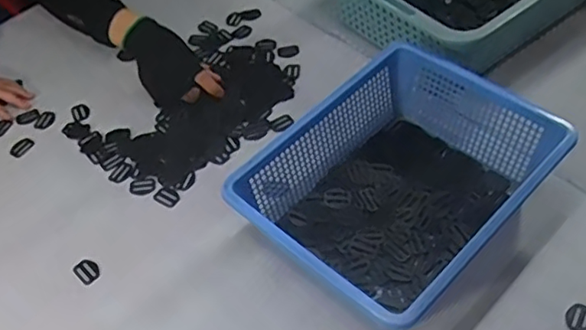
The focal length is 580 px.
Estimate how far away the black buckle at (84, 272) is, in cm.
66.5
